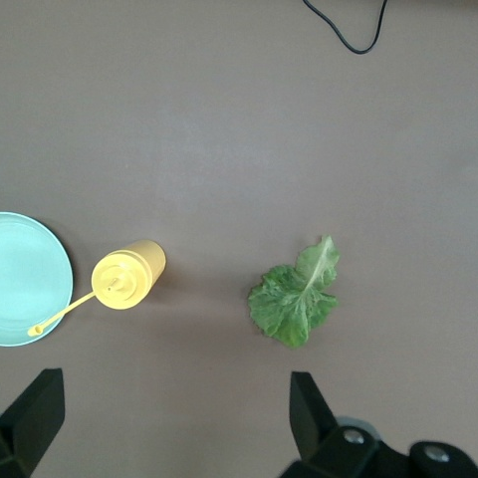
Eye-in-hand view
Prompt: Would taping a card over the right half of the image leave the blue plate at pixel (6, 279) mostly uncovered? Format: JSON
Response: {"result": "yes"}

Prompt: Compared with panning left, does panning the camera right carry less or more chance of the blue plate at pixel (6, 279) blocking the middle of the view? Format: JSON
Response: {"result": "less"}

